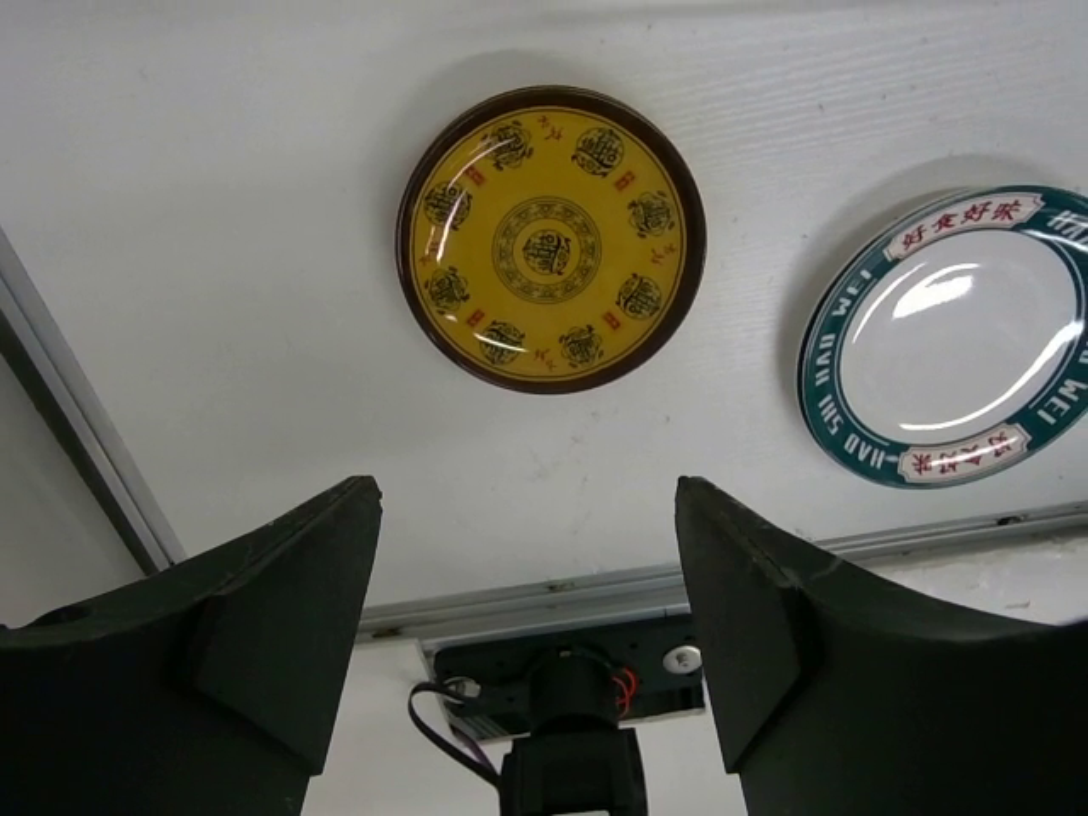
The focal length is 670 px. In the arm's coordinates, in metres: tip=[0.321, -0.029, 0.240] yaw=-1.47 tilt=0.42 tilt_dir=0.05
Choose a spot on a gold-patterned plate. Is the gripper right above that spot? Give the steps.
Gold-patterned plate: pixel (553, 225)
Going straight down, the gripper lands at: (527, 261)
Gap right in the picture ≈ 0.013 m
Gap up in the picture ≈ 0.018 m
Picture right, in the arm's axes = (cos(yaw), sin(yaw)) = (cos(-1.47), sin(-1.47)) = (0.101, -0.995)
Picture up, in the arm's axes = (-sin(yaw), cos(yaw)) = (0.995, 0.101)
Move = gap right · picture right + gap up · picture up = 0.013 · (0.101, -0.995) + 0.018 · (0.995, 0.101) = (0.019, -0.011) m
New position = tip + move = (0.321, -0.029) + (0.019, -0.011) = (0.340, -0.040) m
Length of the move = √(0.019² + (-0.011)²) = 0.022 m
Lined up (within 0.02 m)? 0.022 ≥ 0.02, so no
